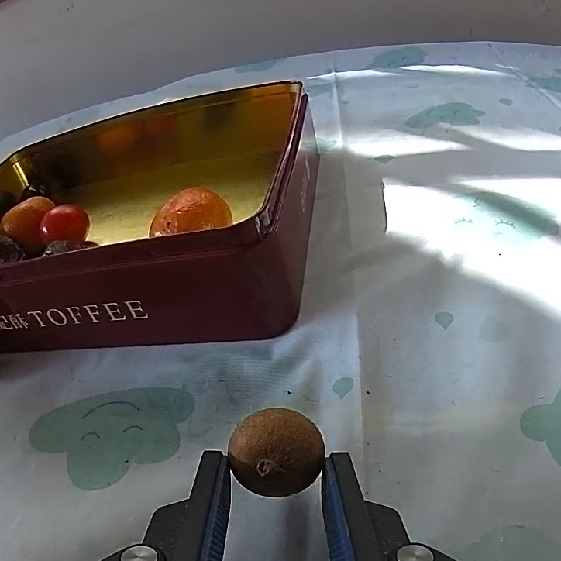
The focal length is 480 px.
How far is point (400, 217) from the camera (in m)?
0.223
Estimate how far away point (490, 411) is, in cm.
14.2
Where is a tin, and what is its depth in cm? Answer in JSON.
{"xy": [123, 300], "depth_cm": 17.8}
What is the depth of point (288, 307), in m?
0.183
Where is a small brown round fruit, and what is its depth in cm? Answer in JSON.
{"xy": [276, 452], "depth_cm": 11.4}
